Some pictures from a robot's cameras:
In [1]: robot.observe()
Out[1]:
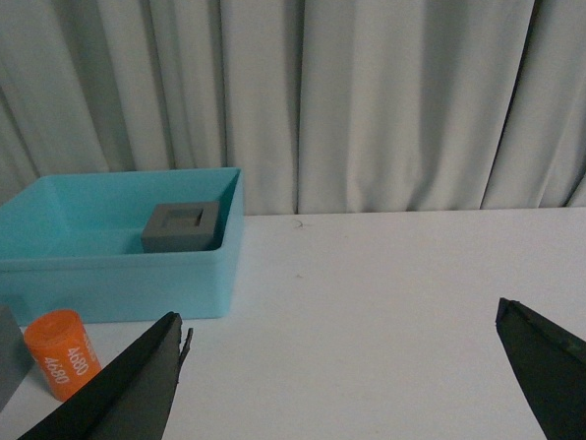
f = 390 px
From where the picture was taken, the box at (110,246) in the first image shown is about 24.4 in away.
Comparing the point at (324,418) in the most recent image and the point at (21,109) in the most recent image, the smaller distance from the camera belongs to the point at (324,418) in the most recent image.
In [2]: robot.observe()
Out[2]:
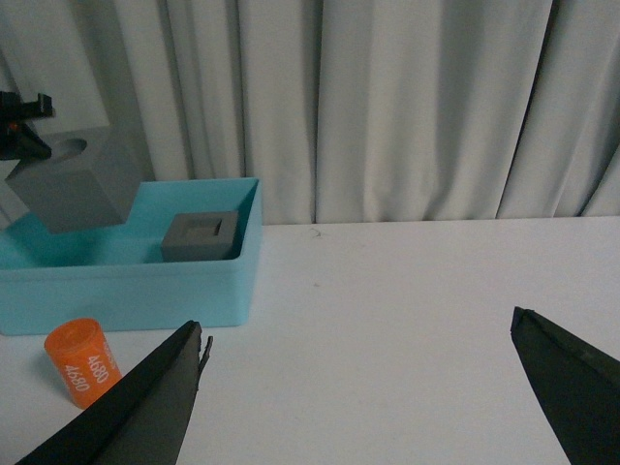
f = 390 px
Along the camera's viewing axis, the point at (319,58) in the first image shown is 21.4 in out.
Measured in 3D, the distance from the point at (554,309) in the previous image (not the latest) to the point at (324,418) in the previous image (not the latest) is 12.8 in.
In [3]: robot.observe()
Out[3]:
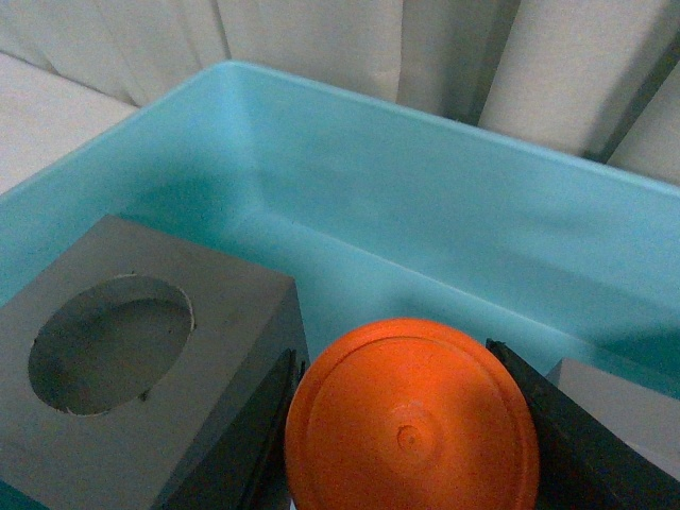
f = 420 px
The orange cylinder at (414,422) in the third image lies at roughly 3.1 in from the camera.
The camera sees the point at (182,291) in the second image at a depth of 17.2 in.
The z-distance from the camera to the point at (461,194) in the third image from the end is 26.9 in.
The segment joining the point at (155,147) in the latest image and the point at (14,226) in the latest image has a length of 2.8 in.
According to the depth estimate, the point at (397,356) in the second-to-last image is 17.1 in from the camera.
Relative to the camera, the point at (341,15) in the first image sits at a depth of 20.2 in.
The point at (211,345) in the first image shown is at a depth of 17.5 in.
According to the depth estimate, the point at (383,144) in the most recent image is 8.6 in from the camera.
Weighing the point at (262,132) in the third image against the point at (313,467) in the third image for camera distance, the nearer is the point at (313,467) in the third image.
